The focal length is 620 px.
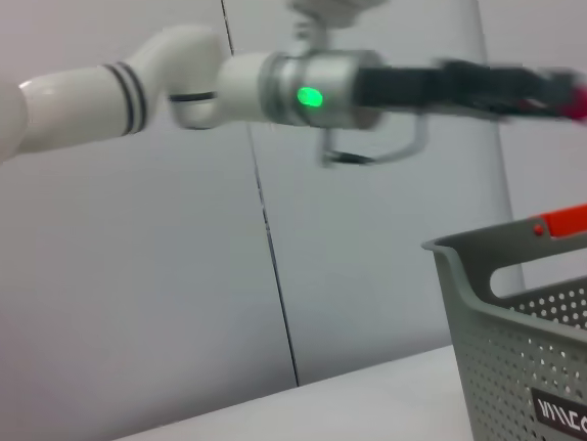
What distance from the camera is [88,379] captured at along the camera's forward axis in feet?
2.673

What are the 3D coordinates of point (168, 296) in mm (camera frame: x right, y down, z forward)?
(-168, 102, 835)

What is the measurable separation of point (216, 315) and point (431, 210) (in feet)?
1.125

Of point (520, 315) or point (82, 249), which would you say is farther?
point (82, 249)

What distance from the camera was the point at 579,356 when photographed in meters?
0.340

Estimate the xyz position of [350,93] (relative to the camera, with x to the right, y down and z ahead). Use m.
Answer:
(0.046, -0.103, 0.504)

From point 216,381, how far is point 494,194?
0.482m

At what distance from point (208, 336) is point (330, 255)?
8.00 inches

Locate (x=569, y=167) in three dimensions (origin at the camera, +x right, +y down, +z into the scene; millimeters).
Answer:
(345, -67, 777)

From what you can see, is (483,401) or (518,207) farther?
(518,207)

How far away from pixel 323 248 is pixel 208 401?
26.2 centimetres

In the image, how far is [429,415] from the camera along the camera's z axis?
2.117ft

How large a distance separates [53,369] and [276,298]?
30.1 centimetres

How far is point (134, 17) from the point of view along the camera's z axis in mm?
807

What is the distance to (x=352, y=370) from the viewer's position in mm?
894

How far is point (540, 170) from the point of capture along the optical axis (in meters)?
0.822

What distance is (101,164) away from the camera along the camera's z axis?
81.1 cm

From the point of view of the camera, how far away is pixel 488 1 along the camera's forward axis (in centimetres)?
84.5

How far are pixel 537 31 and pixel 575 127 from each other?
131mm

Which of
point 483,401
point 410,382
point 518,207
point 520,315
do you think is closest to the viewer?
point 520,315

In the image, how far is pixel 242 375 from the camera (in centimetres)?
86.0

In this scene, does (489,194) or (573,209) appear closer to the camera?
(573,209)

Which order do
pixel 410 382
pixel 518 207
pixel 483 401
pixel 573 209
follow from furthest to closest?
pixel 518 207 > pixel 410 382 > pixel 573 209 > pixel 483 401
